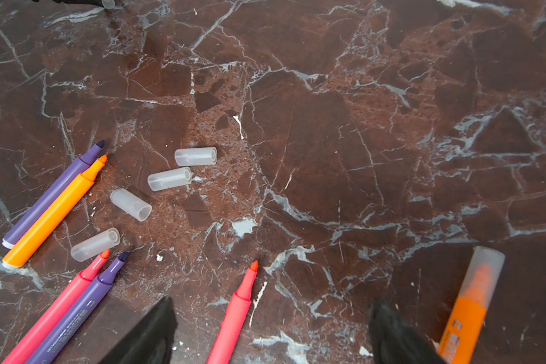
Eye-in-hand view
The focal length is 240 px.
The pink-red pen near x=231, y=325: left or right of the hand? left
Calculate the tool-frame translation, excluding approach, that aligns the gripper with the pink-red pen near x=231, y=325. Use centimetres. 2.5 to the left and 8.7 down
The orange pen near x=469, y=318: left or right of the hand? right
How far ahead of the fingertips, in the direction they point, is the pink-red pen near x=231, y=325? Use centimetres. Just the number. 4.9
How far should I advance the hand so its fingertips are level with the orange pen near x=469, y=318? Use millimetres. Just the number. 33
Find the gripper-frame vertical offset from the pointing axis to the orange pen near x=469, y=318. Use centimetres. 5.8 down
